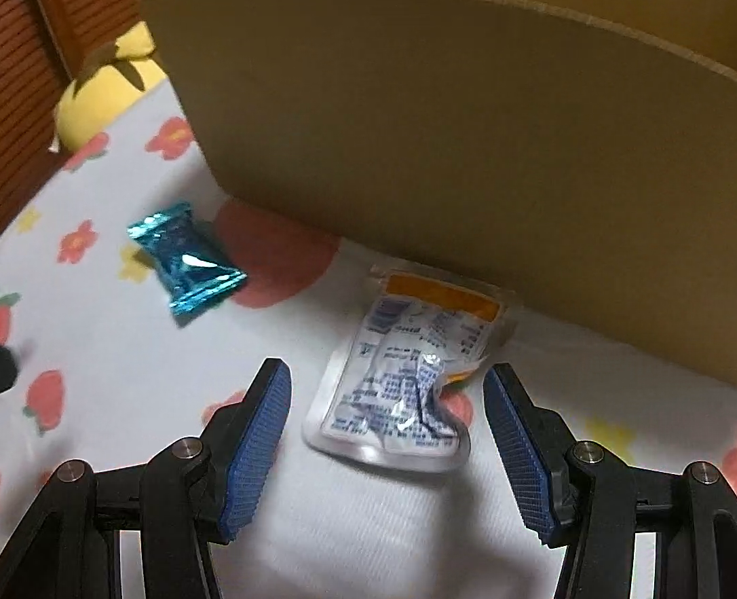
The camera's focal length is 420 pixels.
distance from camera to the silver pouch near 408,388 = 13.9 centimetres
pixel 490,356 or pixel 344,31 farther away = pixel 490,356
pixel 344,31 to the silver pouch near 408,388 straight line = 11.2 centimetres
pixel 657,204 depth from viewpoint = 8.9 centimetres
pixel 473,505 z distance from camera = 12.9 centimetres
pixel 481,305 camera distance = 15.3 centimetres
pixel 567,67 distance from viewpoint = 7.3 centimetres
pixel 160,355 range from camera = 17.2 centimetres
